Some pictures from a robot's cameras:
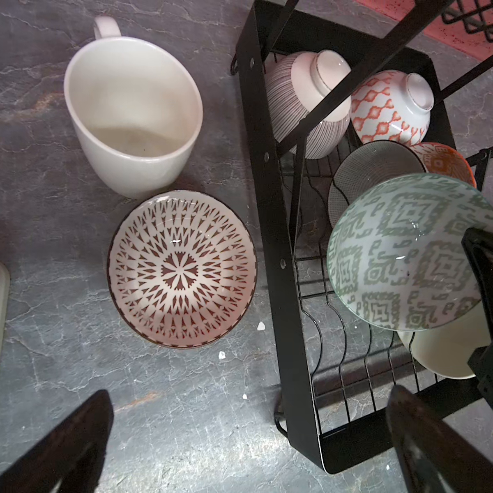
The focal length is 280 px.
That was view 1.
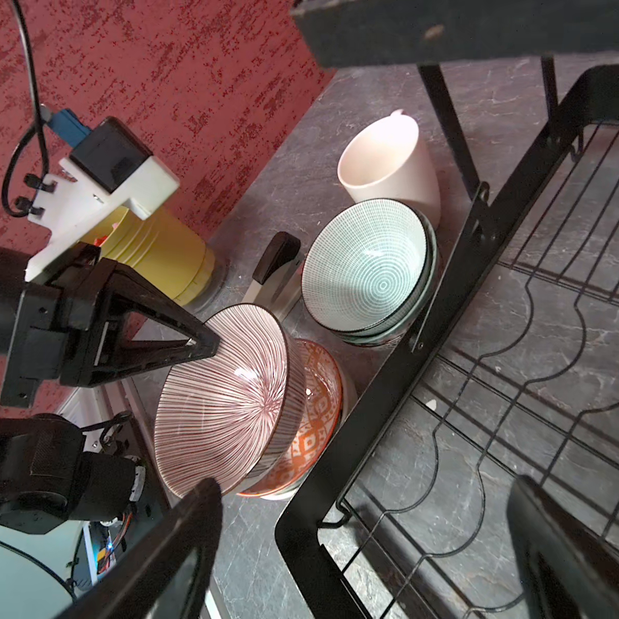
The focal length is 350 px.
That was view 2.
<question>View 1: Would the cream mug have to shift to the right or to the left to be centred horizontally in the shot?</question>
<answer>Right</answer>
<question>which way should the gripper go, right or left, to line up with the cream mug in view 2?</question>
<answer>Right</answer>
